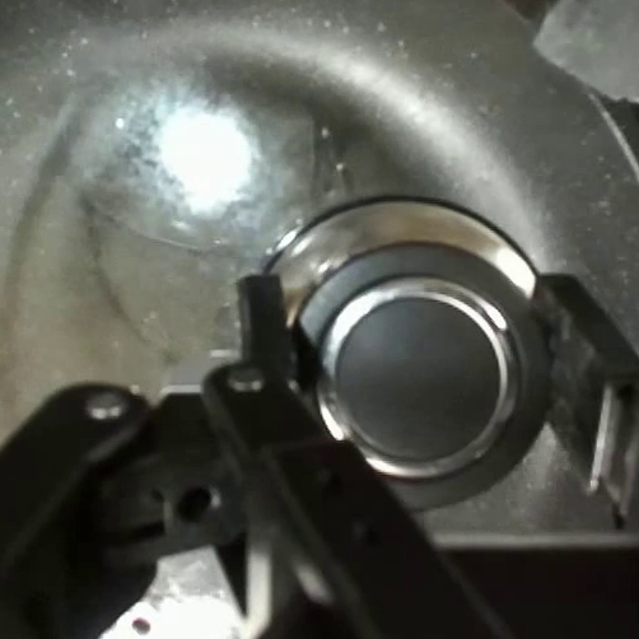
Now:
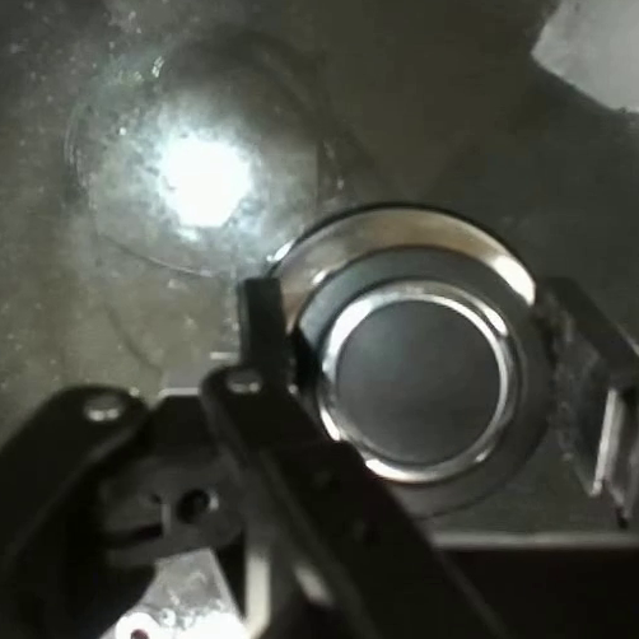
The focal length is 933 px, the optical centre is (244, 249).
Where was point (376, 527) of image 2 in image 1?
on the gripper
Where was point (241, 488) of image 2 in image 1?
on the gripper
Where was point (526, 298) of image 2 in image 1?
moved
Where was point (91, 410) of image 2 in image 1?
on the gripper
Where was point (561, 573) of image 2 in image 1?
on the gripper
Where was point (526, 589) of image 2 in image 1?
on the gripper
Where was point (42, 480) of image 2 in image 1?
on the gripper
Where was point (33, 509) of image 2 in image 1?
on the gripper
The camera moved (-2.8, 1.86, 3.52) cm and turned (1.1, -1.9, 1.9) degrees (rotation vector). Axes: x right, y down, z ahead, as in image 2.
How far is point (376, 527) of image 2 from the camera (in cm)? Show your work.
Same point in image 1: it moves with the camera, so can't triangulate
Depth ≈ 9.0 cm
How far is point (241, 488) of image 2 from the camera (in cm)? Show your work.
Same point in image 1: it moves with the camera, so can't triangulate
Depth ≈ 10.5 cm
